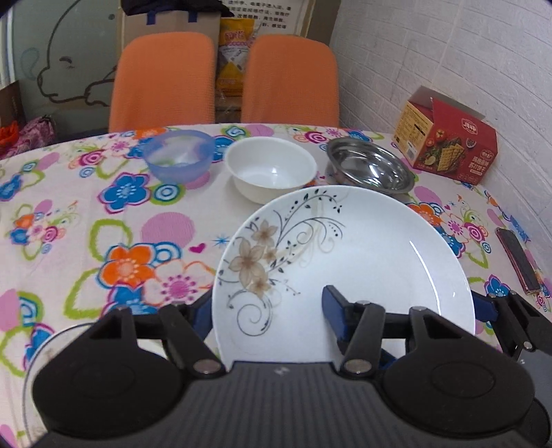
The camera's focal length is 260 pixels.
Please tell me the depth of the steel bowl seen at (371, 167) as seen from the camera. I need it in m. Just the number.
0.396
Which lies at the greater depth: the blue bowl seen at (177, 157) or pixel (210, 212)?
blue bowl seen at (177, 157)
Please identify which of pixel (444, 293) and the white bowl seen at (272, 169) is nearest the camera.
pixel (444, 293)
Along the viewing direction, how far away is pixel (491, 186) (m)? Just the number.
0.490
